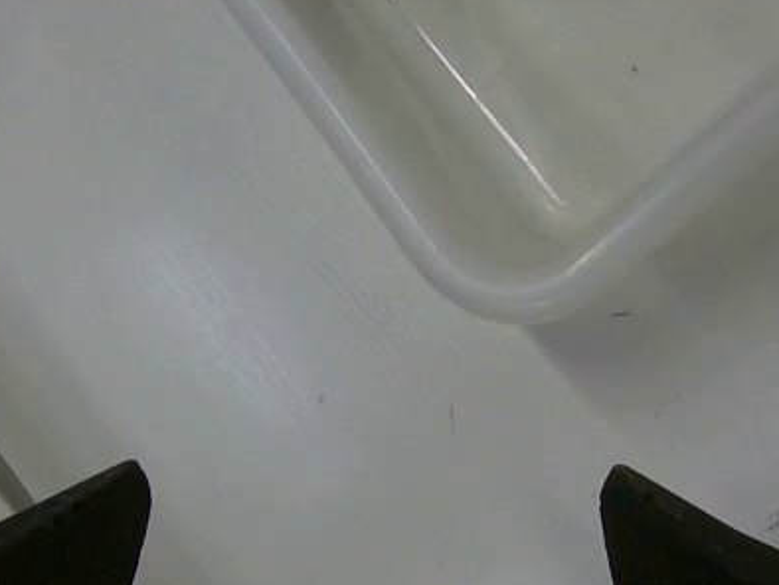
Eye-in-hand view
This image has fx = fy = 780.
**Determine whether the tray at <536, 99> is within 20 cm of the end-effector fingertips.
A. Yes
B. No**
B.

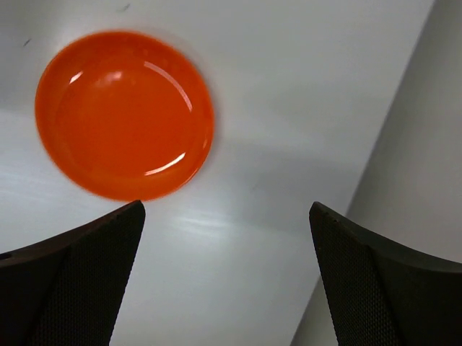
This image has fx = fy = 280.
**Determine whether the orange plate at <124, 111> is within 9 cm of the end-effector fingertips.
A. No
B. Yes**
A.

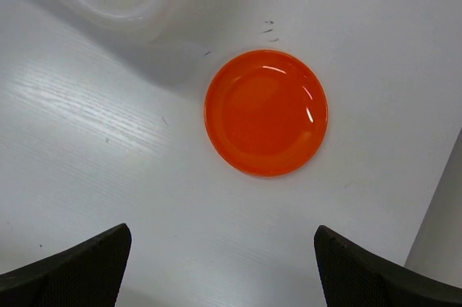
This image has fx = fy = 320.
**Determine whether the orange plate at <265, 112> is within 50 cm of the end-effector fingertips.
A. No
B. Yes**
B.

